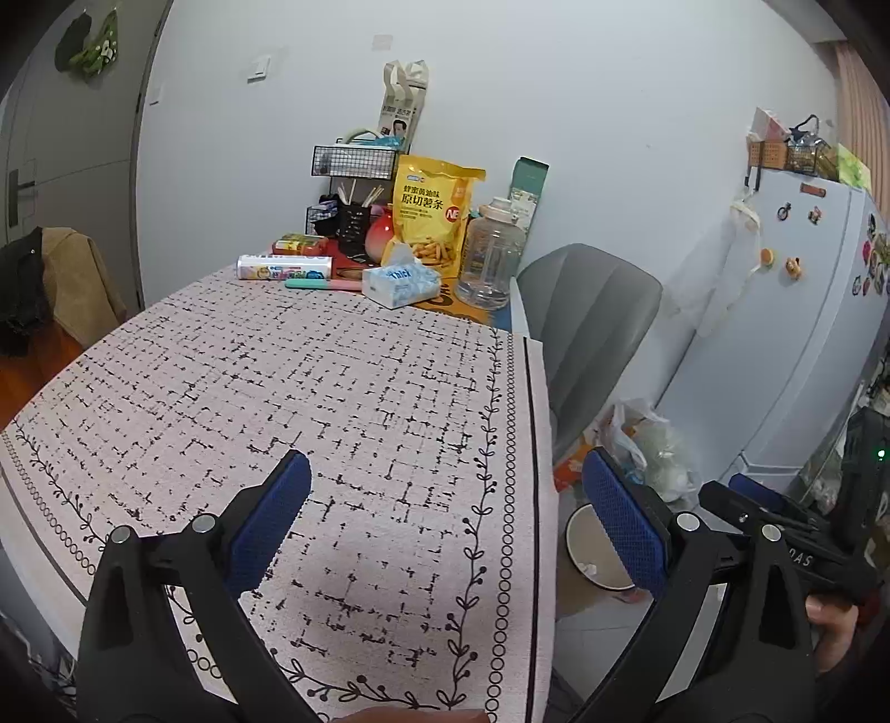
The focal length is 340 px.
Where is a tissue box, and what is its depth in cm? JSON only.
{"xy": [400, 285], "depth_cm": 59.9}
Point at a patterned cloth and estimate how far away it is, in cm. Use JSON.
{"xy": [406, 585], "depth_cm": 21.8}
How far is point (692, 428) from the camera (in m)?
0.941
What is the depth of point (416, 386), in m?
0.438
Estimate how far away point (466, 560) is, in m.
0.247
